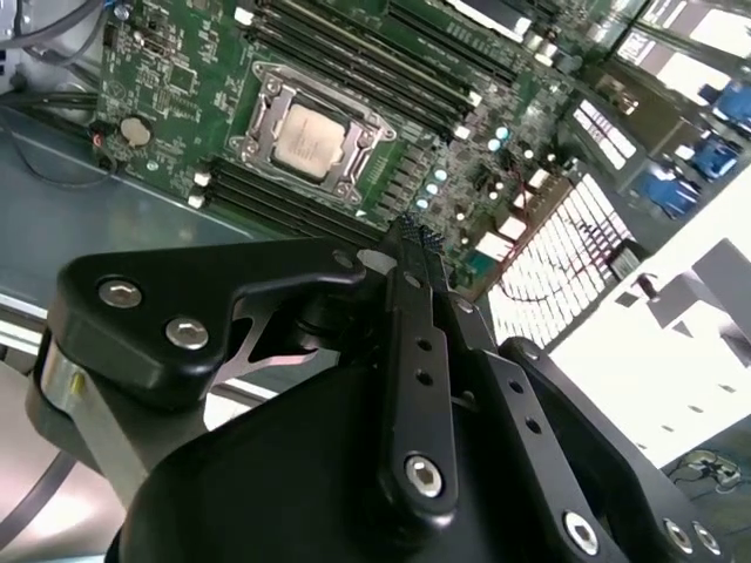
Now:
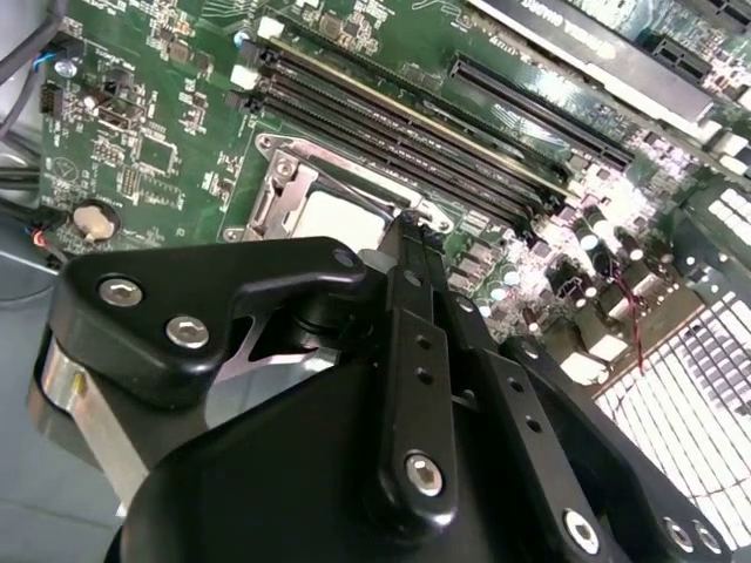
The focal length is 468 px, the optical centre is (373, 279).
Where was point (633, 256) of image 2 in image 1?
[526, 155]
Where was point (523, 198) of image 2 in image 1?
[445, 111]
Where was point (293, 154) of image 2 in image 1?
[279, 76]
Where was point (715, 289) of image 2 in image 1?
[579, 174]
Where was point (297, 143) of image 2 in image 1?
[281, 68]
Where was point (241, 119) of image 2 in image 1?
[242, 50]
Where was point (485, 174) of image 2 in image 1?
[416, 92]
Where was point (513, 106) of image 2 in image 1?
[430, 39]
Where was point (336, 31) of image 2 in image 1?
out of view
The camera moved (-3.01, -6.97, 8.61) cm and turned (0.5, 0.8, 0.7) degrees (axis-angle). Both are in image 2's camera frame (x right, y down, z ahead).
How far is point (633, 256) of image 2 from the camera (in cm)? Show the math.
Same point in image 1: (526, 155)
Lens distortion: small
Without the rotation = (526, 155) rotated by (-0.5, -0.8, -0.7) degrees = (517, 158)
Disparity in x = 517 - 633 = -116 px
Pixels from centre = 517 - 373 = 144 px
Depth = (focal length · move right - pixels from centre · move ahead) / disparity = (468 · (-3.01) - 144 · 8.61) / (-116) = (-1408.68 - 1239.84) / (-116) = -2648.52 / (-116) = 22.8 cm
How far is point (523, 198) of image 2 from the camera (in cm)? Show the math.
Same point in image 1: (445, 111)
Lens distortion: small
Without the rotation = (445, 111) rotated by (-0.5, -0.8, -0.7) degrees = (436, 115)
Disparity in x = 436 - 523 = -87 px
Pixels from centre = 436 - 373 = 63 px
Depth = (focal length · move right - pixels from centre · move ahead) / disparity = (468 · (-3.01) - 63 · 8.61) / (-87) = (-1408.68 - 542.43) / (-87) = -1951.11 / (-87) = 22.4 cm
